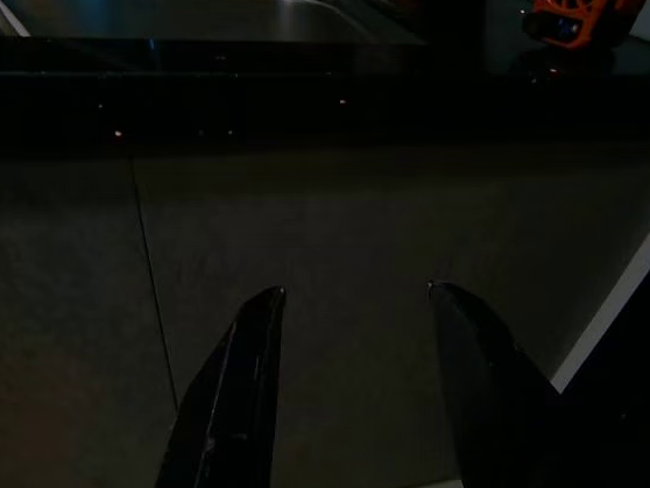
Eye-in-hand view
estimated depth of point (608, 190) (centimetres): 49
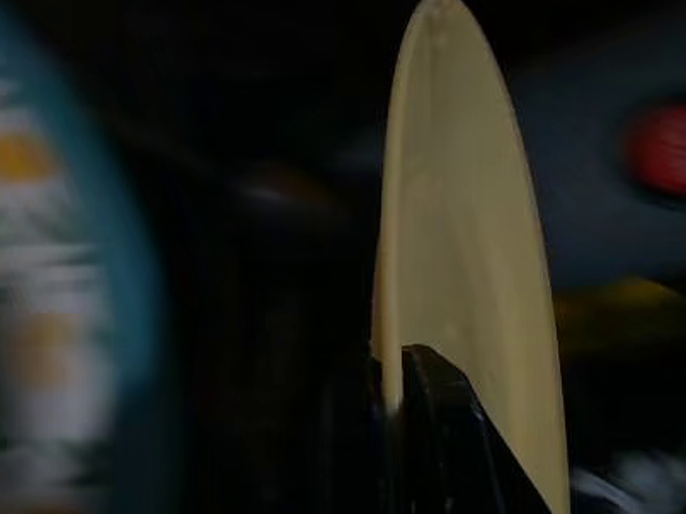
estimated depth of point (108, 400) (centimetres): 14
